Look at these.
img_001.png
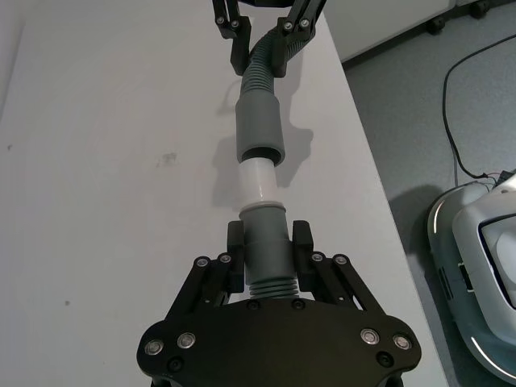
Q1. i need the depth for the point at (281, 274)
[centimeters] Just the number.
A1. 16.3

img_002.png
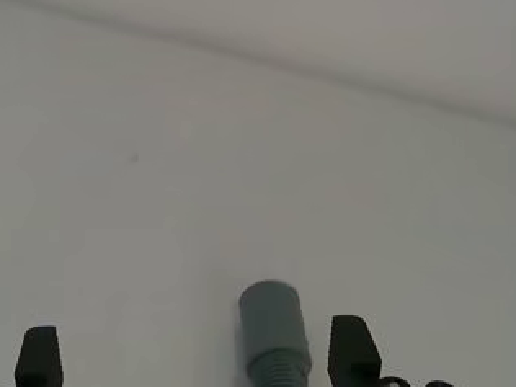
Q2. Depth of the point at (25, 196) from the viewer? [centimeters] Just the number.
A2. 40.4

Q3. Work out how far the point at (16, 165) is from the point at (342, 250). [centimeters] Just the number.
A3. 22.5

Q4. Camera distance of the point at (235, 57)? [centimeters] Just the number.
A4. 56.9

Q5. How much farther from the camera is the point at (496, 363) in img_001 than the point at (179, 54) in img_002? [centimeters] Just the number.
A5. 11.9

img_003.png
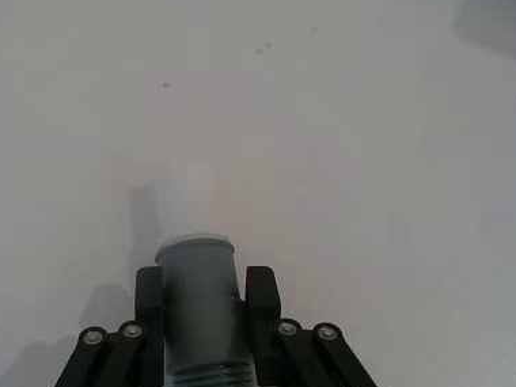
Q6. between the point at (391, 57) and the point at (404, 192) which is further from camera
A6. point at (391, 57)

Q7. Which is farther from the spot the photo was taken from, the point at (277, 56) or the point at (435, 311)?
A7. point at (277, 56)

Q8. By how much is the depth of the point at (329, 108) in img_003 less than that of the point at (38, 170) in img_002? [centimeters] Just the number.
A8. 17.3

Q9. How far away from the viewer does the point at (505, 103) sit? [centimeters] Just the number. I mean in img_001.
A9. 90.7

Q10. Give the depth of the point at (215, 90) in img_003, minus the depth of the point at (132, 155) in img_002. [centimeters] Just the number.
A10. -20.4

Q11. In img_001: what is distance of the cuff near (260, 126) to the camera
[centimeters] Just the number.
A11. 18.5

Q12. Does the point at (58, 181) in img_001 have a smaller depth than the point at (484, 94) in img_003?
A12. No

